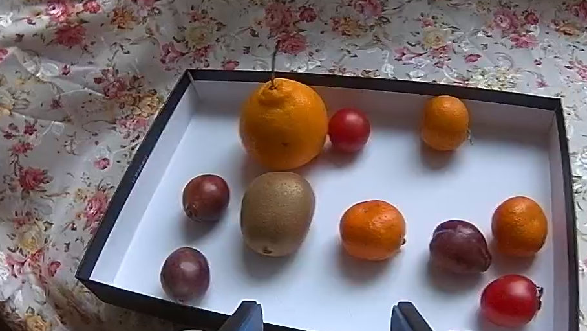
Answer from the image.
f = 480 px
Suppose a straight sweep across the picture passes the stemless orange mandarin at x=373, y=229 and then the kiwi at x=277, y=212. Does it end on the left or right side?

Left.

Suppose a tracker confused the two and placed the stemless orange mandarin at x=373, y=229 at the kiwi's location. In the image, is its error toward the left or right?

Left.

